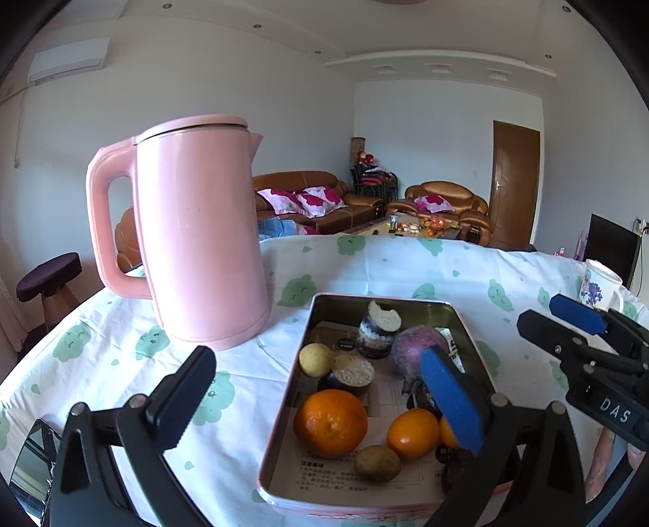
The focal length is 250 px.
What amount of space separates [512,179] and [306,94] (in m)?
3.546

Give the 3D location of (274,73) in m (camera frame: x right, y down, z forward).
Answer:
(-0.564, -2.682, 2.404)

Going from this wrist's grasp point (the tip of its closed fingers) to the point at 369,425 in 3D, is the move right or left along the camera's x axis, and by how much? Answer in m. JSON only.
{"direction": "right", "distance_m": 0.040}

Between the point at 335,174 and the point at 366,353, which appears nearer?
the point at 366,353

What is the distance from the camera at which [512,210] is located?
3.064 meters

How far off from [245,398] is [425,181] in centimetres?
443.1

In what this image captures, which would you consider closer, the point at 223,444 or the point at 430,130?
the point at 223,444

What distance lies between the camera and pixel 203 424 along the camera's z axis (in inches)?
6.11

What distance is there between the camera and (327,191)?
9.952ft

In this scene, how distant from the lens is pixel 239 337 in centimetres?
24.7

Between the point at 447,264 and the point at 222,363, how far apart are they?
34.4 cm

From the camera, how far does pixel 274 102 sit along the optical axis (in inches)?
102.09

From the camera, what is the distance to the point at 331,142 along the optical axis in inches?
143.83

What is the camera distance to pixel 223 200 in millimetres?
205

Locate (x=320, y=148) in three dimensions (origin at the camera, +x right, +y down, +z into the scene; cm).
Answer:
(4.6, -201.6, 349.5)

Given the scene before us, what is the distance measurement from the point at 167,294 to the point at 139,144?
0.148 metres

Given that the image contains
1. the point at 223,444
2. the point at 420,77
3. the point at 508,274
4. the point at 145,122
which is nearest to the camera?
the point at 223,444

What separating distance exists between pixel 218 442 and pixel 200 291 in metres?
0.137

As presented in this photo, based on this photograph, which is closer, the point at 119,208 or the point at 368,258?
the point at 368,258

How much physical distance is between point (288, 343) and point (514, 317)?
32.2 cm

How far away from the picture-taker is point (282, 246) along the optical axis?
0.376m

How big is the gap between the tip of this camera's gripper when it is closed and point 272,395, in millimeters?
94

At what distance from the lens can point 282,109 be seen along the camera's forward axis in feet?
8.915

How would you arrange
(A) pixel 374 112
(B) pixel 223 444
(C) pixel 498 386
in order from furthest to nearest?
(A) pixel 374 112
(C) pixel 498 386
(B) pixel 223 444

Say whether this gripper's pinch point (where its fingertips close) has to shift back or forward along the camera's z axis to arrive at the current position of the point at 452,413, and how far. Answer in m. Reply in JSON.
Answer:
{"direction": "back", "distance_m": 0.060}

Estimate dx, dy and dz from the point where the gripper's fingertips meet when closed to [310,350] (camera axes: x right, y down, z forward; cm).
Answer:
(-0.5, 1.6, 3.8)

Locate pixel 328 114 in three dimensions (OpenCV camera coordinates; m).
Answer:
(0.189, -2.688, 3.437)
